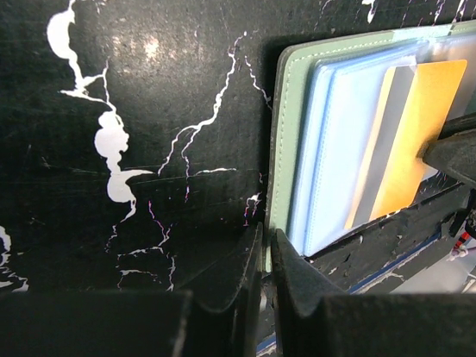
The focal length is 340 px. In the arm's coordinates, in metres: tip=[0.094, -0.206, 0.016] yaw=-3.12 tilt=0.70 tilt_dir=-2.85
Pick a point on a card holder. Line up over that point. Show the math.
Card holder: at (280, 135)
Going straight down, the gripper lands at: (260, 227)
Error right in the picture ≈ 0.005 m
Error up in the picture ≈ 0.049 m
Picture right, in the arm's axes = (cos(yaw), sin(yaw)) = (cos(-3.12), sin(-3.12)) = (-1.000, -0.022)
Picture up, in the arm's axes = (-sin(yaw), cos(yaw)) = (0.022, -1.000)
Move = error right × picture right + error up × picture up = 0.005 × (-1.000, -0.022) + 0.049 × (0.022, -1.000) = (-0.004, -0.049) m
Goal = tip + move = (0.094, -0.206) + (-0.004, -0.049) = (0.090, -0.255) m
Distance to move = √((-0.004)² + (-0.049)²) = 0.049 m
Lined up before the move (within 0.02 m)? 0.049 ≥ 0.02, so no
